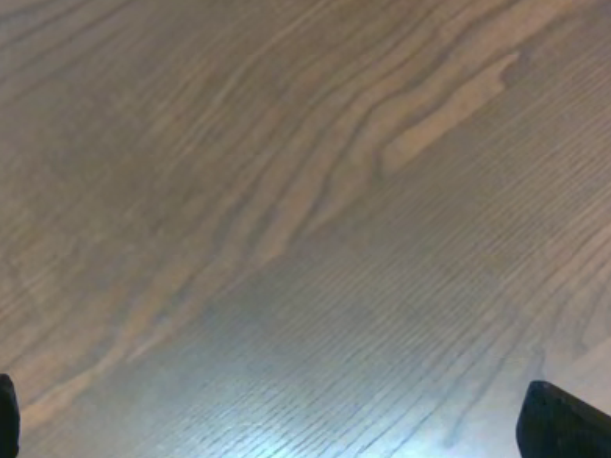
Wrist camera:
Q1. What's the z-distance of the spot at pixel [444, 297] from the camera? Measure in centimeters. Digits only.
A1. 36.1

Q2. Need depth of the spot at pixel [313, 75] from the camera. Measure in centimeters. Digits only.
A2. 35.3

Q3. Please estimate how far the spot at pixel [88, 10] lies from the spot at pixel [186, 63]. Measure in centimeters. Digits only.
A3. 7.9

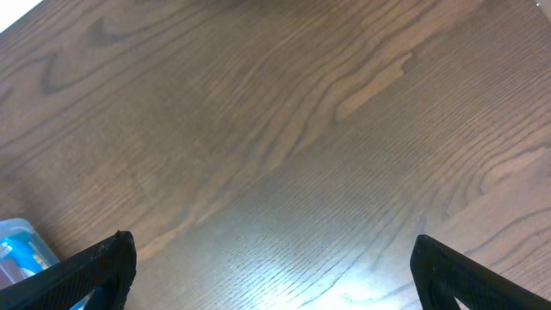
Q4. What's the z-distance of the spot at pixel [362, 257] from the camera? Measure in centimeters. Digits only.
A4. 35.6

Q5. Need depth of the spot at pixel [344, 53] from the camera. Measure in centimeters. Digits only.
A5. 34.8

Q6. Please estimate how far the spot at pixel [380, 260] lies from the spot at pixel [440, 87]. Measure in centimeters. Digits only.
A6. 23.1

